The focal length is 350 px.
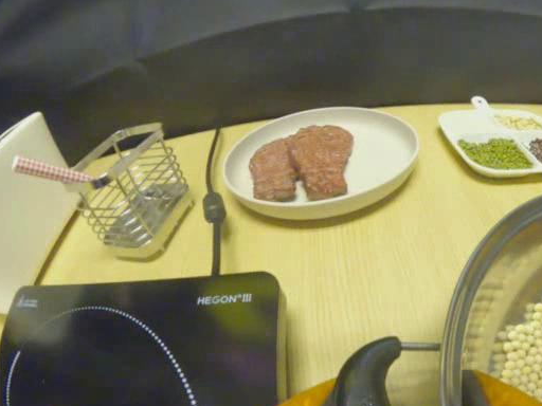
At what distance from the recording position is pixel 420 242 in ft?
0.851

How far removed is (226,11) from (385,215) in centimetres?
40.9

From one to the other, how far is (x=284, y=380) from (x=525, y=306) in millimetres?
163

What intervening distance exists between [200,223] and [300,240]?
0.121 meters

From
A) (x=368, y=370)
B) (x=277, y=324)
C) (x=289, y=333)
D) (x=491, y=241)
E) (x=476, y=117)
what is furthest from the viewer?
(x=476, y=117)

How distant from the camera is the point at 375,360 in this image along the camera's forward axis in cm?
12.1

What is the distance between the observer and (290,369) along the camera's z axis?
20.3 cm

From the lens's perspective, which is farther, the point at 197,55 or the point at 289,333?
the point at 197,55

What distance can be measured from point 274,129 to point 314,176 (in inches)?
5.68

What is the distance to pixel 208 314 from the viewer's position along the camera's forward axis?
0.617ft

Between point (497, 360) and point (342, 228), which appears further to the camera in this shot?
point (342, 228)

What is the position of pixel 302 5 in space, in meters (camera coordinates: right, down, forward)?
(0.012, -0.319, 0.412)

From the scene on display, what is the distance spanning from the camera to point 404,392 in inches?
6.42

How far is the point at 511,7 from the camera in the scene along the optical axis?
33.5cm

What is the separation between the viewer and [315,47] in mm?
451

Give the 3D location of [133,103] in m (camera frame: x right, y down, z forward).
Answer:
(-0.260, -0.196, 0.546)

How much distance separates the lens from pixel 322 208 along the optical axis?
29.1cm

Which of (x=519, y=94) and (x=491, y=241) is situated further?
(x=519, y=94)

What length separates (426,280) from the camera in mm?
228

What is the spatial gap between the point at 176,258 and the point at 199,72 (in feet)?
1.104

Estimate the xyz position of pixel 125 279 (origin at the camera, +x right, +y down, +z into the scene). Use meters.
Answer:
(-0.160, 0.082, 0.327)

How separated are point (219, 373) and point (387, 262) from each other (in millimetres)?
165

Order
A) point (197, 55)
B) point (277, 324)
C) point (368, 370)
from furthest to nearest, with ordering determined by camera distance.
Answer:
point (197, 55), point (277, 324), point (368, 370)
